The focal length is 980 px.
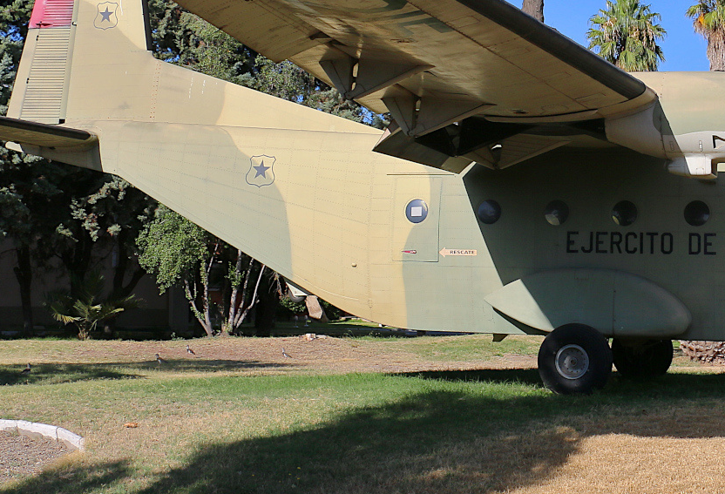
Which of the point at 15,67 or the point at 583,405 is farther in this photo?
the point at 15,67

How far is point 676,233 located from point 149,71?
7.66m

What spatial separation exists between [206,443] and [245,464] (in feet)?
3.29

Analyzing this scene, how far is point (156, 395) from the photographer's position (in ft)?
41.7

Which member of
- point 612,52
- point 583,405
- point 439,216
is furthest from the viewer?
point 612,52

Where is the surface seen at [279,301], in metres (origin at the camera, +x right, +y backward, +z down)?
(-2.73, -34.30, 1.84)

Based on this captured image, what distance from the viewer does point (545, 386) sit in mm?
12113

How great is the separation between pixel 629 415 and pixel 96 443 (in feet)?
17.1

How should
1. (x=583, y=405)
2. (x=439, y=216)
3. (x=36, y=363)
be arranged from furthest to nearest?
(x=36, y=363), (x=439, y=216), (x=583, y=405)

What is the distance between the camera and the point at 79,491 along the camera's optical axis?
7.95m

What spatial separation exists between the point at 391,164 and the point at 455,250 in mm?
1496

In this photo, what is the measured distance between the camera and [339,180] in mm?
13429

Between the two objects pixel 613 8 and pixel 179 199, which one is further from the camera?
pixel 613 8

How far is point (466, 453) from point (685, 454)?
1908mm

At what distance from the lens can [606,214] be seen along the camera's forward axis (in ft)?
39.7

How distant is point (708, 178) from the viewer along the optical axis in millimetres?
10100

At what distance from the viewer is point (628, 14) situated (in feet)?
86.8

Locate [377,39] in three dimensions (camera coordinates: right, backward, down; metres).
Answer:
(0.14, -8.83, -1.88)

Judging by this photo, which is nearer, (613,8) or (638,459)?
(638,459)

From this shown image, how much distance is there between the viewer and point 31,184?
2833cm

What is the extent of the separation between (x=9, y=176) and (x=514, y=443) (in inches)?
875

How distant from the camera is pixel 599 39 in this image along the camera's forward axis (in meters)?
27.1

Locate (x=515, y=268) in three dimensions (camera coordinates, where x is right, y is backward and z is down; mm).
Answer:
(1975, -12497, 283)
